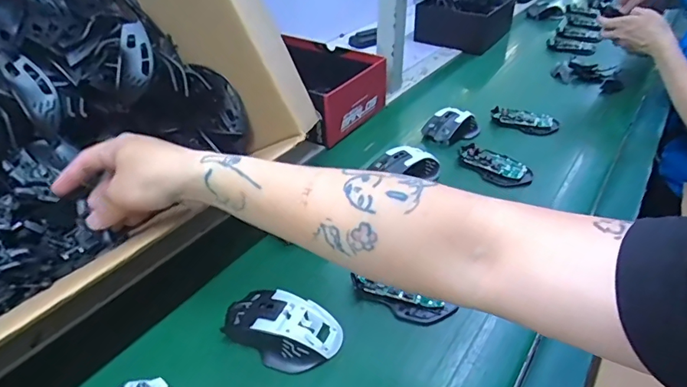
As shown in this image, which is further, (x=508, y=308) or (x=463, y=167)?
(x=463, y=167)

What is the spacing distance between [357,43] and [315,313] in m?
0.80

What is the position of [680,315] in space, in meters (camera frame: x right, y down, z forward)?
(0.165, 0.060, 0.208)

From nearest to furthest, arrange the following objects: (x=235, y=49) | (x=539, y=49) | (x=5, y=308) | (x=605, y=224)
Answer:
(x=605, y=224), (x=5, y=308), (x=235, y=49), (x=539, y=49)

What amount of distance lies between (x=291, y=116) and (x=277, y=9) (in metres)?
0.71

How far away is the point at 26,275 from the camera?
1.351 feet

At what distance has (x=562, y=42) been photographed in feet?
3.64

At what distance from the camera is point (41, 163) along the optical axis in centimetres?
48.7

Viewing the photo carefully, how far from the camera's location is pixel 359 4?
3.551ft

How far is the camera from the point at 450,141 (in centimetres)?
74.0

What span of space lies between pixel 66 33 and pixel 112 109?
0.09m

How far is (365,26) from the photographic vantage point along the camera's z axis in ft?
3.65

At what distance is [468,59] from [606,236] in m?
0.87

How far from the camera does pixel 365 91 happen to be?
80.0 cm

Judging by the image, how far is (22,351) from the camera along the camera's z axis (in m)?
0.46

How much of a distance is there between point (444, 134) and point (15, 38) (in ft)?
1.79

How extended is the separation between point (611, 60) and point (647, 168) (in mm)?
386

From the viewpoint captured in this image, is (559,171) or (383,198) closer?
(383,198)

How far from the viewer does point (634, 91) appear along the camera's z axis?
0.92 m

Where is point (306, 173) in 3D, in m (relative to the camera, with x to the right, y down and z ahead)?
(-0.027, -0.015, 0.359)

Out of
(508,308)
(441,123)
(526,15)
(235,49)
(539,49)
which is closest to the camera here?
(508,308)

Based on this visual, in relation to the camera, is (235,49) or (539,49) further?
(539,49)

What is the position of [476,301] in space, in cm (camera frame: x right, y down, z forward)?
(9.3, 7.5, 31.0)
